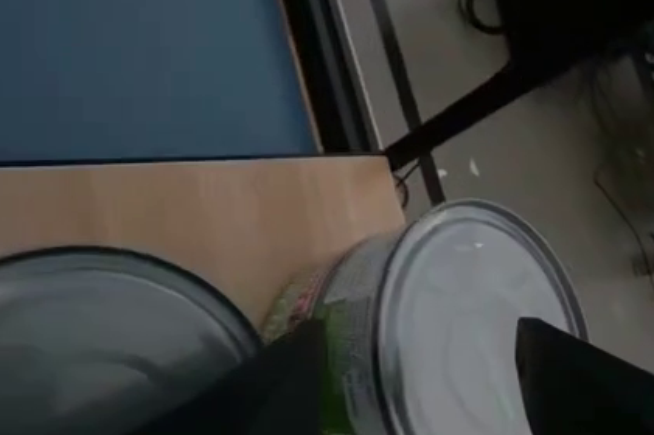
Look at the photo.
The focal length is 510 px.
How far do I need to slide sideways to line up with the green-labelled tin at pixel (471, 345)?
0.5 in to the right
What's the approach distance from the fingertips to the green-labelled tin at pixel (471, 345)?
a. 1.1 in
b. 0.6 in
b
